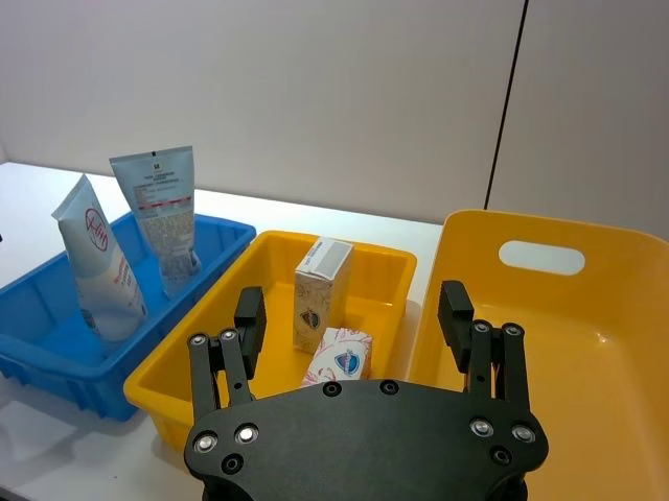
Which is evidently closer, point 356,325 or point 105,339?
point 105,339

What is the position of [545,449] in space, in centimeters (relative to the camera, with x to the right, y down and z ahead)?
(5.2, 5.1, 10.2)

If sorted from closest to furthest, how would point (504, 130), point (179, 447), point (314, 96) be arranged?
point (179, 447)
point (504, 130)
point (314, 96)

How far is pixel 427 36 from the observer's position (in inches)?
18.57

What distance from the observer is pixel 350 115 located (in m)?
0.55

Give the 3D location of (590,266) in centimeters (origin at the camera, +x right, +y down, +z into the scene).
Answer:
(25.0, 1.8, 40.2)

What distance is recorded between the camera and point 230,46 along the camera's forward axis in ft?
1.83

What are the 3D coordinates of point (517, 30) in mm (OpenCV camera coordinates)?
(197, -237, 440)

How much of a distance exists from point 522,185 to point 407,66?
210mm

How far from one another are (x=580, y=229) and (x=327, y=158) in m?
0.35

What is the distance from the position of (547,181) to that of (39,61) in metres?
0.81

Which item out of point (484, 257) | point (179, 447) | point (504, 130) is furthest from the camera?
point (504, 130)

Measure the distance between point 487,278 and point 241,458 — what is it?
380 mm

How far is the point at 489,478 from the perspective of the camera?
96 millimetres

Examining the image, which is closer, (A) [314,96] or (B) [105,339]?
(B) [105,339]

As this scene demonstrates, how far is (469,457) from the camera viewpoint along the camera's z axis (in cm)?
10.1

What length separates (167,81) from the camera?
2.037ft

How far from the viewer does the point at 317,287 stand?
341 mm

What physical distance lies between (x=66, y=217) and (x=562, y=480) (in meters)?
0.41

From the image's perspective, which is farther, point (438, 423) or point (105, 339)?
point (105, 339)

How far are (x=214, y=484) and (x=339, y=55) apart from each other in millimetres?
514

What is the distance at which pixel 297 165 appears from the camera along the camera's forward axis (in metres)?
0.63

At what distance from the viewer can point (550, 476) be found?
0.30 meters
